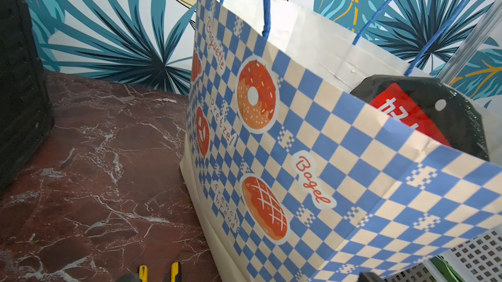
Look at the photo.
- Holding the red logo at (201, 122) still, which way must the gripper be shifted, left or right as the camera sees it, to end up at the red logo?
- left
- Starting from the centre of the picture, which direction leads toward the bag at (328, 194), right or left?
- right
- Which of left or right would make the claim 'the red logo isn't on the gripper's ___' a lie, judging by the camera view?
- left
